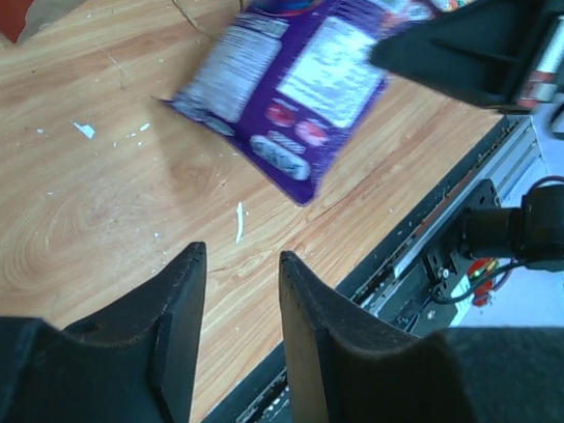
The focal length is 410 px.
<question>Gripper pointing at the purple packet at (285, 85) with under 0.9 in of offset from its axis?
[A] No [B] Yes</question>
<answer>A</answer>
<question>How far must you still advance to be level with the purple packet at (285, 85)?
[A] 2.8 in [B] 5.8 in</question>
<answer>B</answer>
